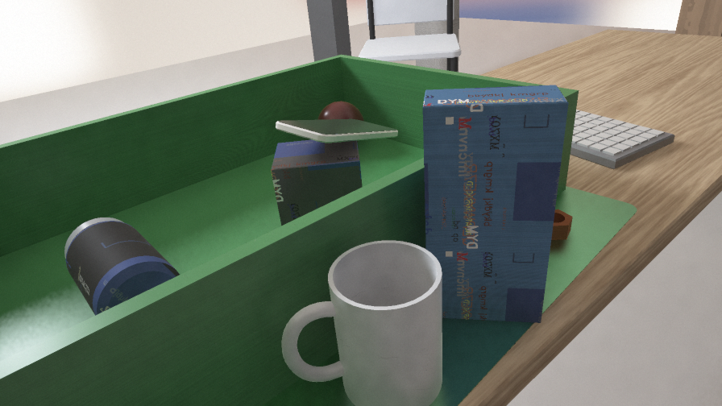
### I'd like the distance from the camera to the mug at (x=377, y=337).
(A) 283 mm (B) 133 mm
(A) 283 mm

### How far into the scene is the box at (x=492, y=196), counting from the camera?
(A) 633 mm (B) 176 mm (C) 334 mm
(C) 334 mm

### Taking 600 mm as the threshold, is the jar at (x=113, y=263) beyond it from the camera?
(A) Yes (B) No
(B) No

### The phone at (x=336, y=130) vs the spot at (x=358, y=117): is the first one nearer the camera?
(A) Yes (B) No
(A) Yes

### Judging by depth only, is the spot at (x=77, y=204) nearer to the viewer than the spot at (x=264, y=149)?
(A) Yes (B) No
(A) Yes

### whats closer to the camera the spot at (x=621, y=203) or the spot at (x=514, y=174)
(A) the spot at (x=514, y=174) (B) the spot at (x=621, y=203)
(A) the spot at (x=514, y=174)

### Depth reading at the spot at (x=575, y=95)?
(A) 177 mm (B) 866 mm (C) 301 mm (D) 510 mm
(D) 510 mm

### distance from the box at (x=492, y=196) to the phone at (x=336, y=130)?
(A) 205 mm (B) 401 mm (C) 105 mm (D) 54 mm
(A) 205 mm

